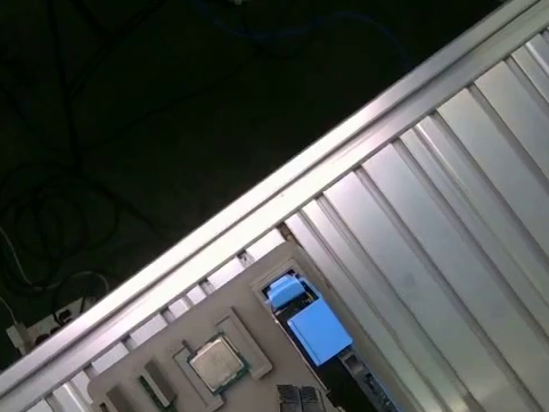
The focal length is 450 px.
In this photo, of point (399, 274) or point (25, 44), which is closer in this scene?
point (399, 274)

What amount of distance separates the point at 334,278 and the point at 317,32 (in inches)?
41.08

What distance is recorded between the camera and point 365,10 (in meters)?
1.273

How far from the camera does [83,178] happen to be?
1.216m

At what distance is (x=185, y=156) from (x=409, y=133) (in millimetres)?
915

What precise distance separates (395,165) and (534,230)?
128 millimetres

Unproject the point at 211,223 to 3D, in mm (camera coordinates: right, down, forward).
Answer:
(-53, 15, 374)

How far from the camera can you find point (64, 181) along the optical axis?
1.215 meters

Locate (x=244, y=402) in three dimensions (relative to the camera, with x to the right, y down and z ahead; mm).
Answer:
(-24, 157, 350)

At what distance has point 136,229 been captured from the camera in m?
1.202

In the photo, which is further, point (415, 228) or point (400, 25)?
point (400, 25)

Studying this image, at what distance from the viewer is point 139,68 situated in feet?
4.073

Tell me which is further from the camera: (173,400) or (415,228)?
(415,228)

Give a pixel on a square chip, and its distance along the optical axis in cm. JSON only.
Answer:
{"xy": [215, 362], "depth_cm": 34.2}

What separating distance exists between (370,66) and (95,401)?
1141 mm

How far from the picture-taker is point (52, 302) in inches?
46.61

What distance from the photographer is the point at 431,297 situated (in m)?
0.368

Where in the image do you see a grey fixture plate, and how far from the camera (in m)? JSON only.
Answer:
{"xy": [132, 382], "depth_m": 0.350}

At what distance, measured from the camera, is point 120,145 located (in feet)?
4.014
